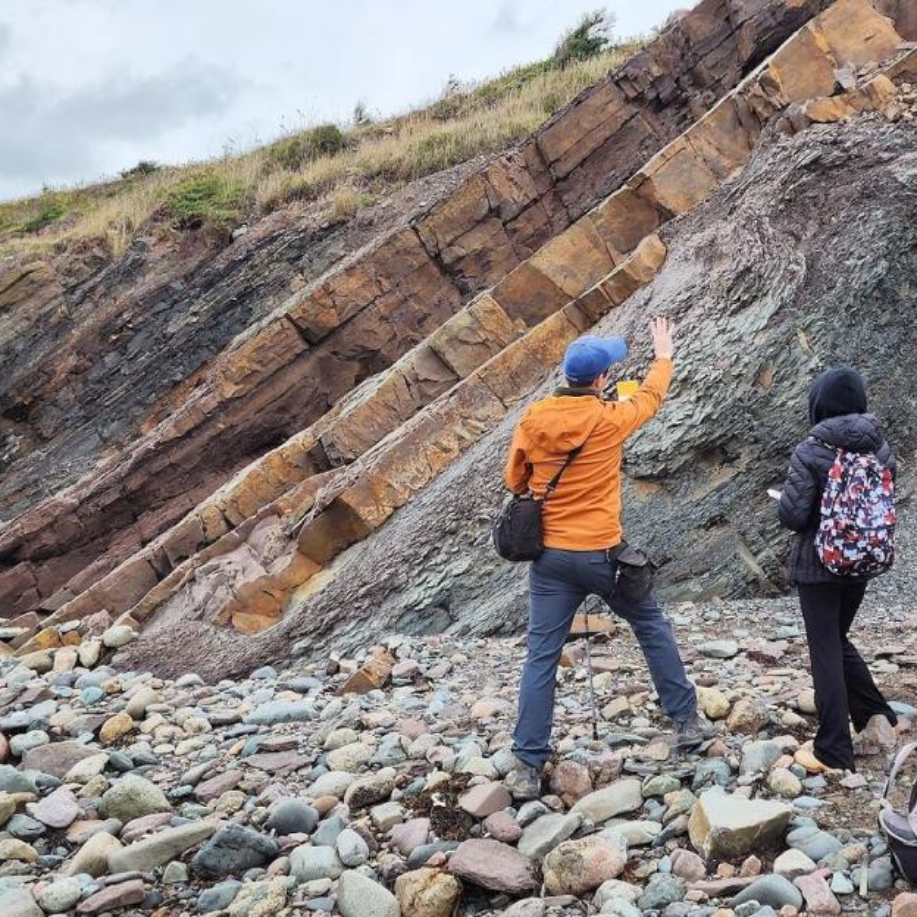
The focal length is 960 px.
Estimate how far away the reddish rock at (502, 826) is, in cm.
395.9
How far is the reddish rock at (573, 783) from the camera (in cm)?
430.5
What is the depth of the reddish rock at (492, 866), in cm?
360.5
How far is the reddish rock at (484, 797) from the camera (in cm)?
418.0
